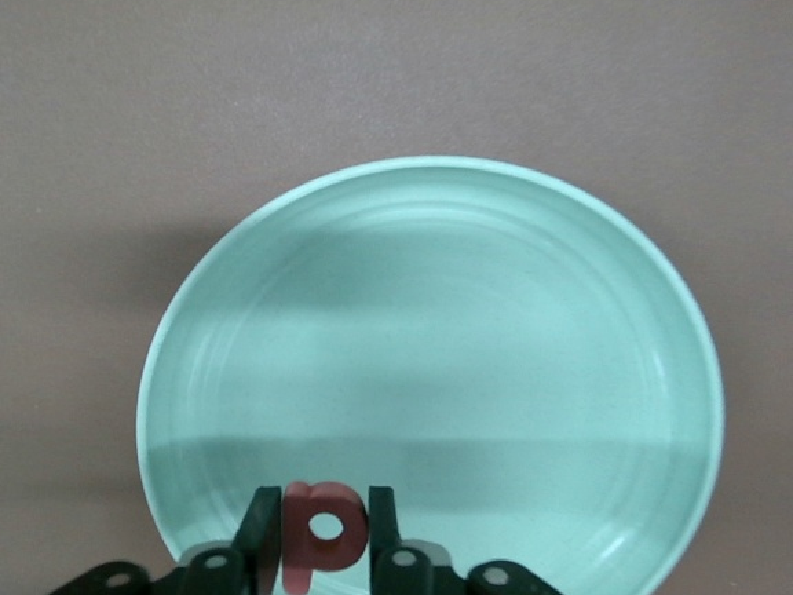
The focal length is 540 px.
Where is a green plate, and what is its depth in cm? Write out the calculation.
Pixel: (463, 226)
Endpoints: (157, 331), (722, 419)
Apparent size = sqrt((722 - 157)^2 + (419 - 331)^2) = 572 px
Actual size: about 18.9 cm
Depth = focal length * actual size / apparent size = 540 * 18.9 / 572 = 17.8 cm
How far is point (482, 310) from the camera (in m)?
0.190
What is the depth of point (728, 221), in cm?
18.8
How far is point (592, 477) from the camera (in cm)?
20.3
